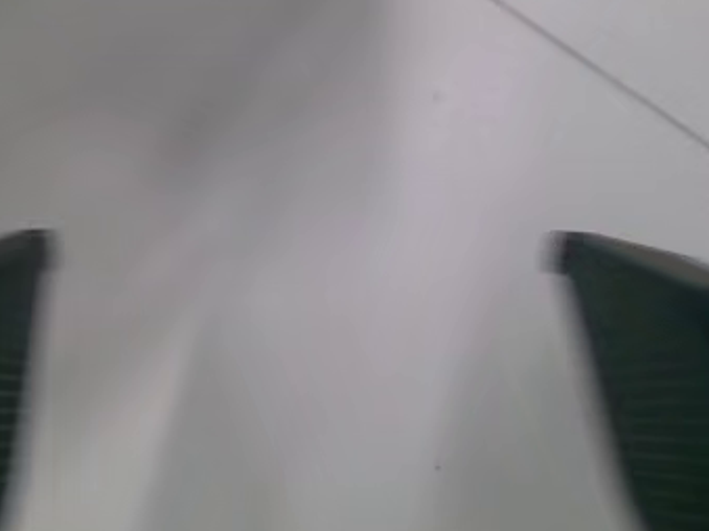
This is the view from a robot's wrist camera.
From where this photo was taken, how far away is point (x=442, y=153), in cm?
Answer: 19.4cm, roughly.
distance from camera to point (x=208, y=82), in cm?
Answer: I'd say 17.6cm.
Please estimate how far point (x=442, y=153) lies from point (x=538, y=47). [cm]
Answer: Around 5.0cm, point to point.
